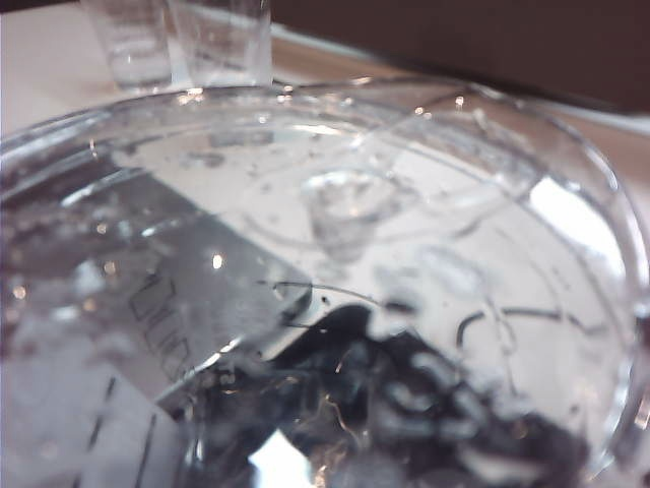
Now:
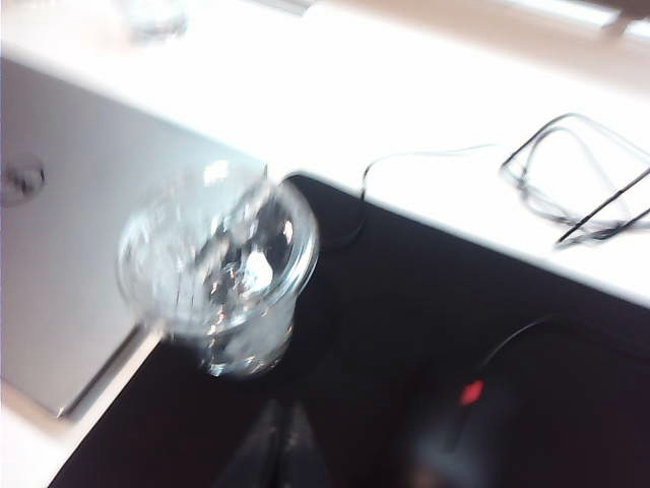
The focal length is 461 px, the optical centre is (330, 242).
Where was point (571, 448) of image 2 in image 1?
out of view
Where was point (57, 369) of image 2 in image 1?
out of view
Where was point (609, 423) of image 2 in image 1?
out of view
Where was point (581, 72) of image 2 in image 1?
out of view
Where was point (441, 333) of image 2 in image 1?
out of view
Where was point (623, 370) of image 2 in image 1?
out of view
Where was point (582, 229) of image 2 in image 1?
out of view
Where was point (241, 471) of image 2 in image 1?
on the gripper
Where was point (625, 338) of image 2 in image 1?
out of view
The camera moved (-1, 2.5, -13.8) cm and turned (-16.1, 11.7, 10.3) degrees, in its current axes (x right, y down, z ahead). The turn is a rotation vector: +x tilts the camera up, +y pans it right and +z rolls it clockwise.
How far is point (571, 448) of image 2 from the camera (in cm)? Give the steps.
Same point in image 1: out of view, so can't triangulate
Depth ≈ 27.1 cm
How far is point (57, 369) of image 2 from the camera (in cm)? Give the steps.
Same point in image 1: out of view, so can't triangulate
Depth ≈ 28.2 cm
